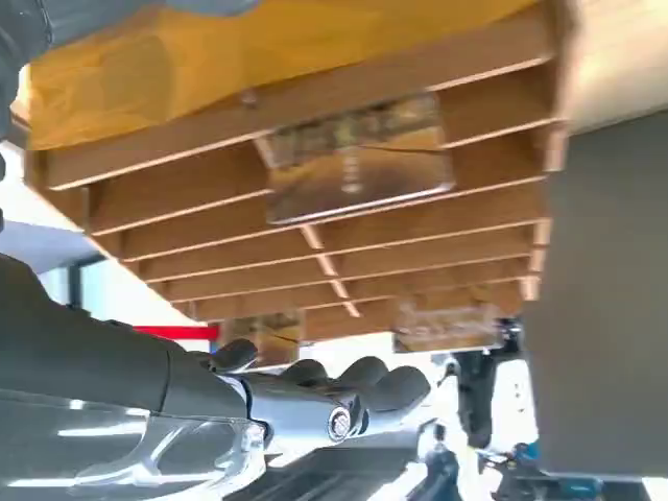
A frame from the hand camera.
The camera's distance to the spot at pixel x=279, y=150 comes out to 150 mm.
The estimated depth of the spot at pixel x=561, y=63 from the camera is 137 mm.
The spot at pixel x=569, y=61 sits 134 mm from the camera.
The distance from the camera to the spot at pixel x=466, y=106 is 159 mm.
